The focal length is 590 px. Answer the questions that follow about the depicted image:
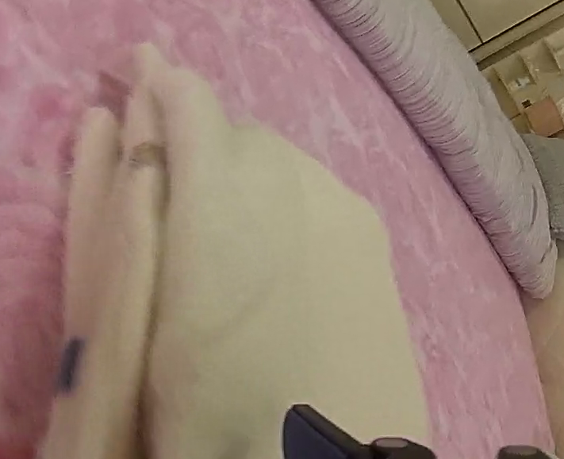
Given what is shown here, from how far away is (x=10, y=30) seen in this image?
0.256 meters

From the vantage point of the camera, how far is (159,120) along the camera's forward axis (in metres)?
0.237

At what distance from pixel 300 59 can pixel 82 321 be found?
1.809ft

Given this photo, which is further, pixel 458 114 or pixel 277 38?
pixel 458 114

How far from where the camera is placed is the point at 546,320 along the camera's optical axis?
1421 millimetres

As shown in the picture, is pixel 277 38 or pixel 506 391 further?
pixel 506 391

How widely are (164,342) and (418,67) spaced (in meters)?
0.958

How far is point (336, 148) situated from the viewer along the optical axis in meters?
0.639

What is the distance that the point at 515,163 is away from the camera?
51.71 inches

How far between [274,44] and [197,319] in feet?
1.640

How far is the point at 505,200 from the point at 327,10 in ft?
2.012

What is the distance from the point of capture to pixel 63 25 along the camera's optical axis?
30.1 cm

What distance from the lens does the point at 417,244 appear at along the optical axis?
0.765m

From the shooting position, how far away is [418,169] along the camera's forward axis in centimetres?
97.6

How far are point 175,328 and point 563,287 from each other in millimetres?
1502

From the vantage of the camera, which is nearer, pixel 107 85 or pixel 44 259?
pixel 44 259

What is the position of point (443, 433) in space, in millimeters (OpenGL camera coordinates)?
(171, -197, -559)

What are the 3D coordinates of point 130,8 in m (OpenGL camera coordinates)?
(-0.098, 0.155, -0.383)

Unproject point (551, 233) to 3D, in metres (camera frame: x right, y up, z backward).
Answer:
(0.710, 0.001, -1.436)

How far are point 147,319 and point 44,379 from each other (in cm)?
5.1

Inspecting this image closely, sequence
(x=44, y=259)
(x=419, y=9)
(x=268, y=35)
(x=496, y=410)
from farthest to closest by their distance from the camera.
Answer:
(x=419, y=9) > (x=496, y=410) > (x=268, y=35) > (x=44, y=259)

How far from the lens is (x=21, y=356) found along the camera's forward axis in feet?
0.596

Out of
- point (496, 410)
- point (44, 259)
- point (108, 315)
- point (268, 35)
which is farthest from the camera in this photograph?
point (496, 410)
